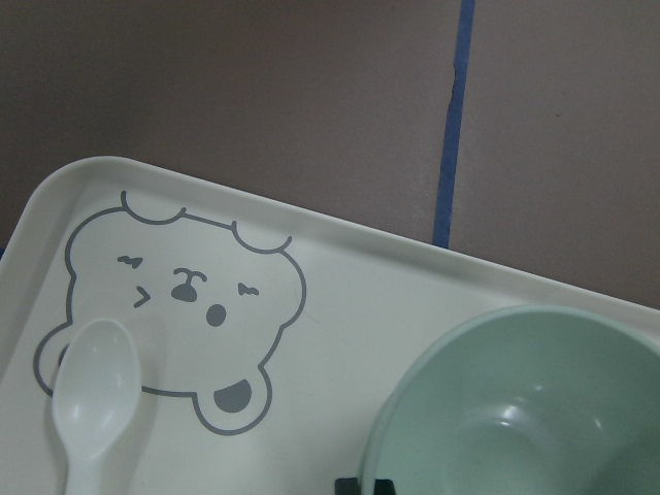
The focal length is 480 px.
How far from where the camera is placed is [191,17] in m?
0.279

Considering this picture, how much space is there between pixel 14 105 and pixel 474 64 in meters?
0.272

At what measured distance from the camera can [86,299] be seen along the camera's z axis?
0.217 m

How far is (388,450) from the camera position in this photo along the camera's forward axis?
185mm

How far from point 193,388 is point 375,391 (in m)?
0.087

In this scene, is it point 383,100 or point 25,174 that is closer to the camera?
point 25,174

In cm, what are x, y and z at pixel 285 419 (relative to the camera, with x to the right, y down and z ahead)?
(-2.1, 7.8, 22.2)

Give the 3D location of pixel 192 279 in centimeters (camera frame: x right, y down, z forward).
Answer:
(-6.7, 1.4, 23.1)

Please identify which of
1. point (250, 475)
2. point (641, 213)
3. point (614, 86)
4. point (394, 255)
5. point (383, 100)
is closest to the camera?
point (250, 475)

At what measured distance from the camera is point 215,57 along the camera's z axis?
0.900 feet

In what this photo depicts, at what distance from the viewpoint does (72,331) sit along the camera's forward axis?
0.212 metres

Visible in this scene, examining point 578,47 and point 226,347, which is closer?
point 226,347

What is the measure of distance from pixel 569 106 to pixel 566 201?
0.074 m

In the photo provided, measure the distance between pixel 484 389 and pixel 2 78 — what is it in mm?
275

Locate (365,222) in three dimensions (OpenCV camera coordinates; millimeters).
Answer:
(19, -15, 264)

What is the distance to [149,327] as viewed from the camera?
0.220 m

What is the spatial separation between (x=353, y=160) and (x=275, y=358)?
4.70 inches

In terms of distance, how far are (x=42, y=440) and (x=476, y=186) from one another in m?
0.255

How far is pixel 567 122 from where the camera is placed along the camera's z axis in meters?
0.324

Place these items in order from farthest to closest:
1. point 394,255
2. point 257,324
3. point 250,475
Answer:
point 394,255, point 257,324, point 250,475

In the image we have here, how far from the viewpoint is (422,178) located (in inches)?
11.10

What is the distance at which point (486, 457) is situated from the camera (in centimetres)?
20.4
